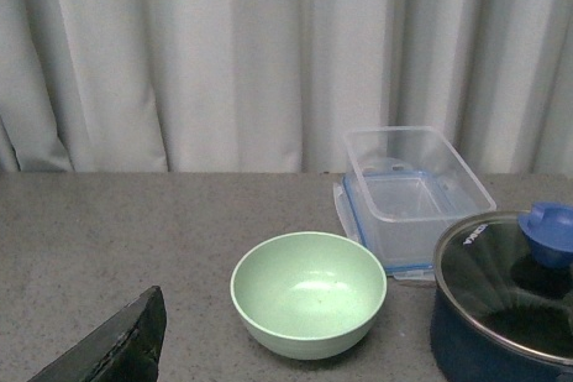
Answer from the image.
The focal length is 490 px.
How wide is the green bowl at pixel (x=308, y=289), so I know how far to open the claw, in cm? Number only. 13.2
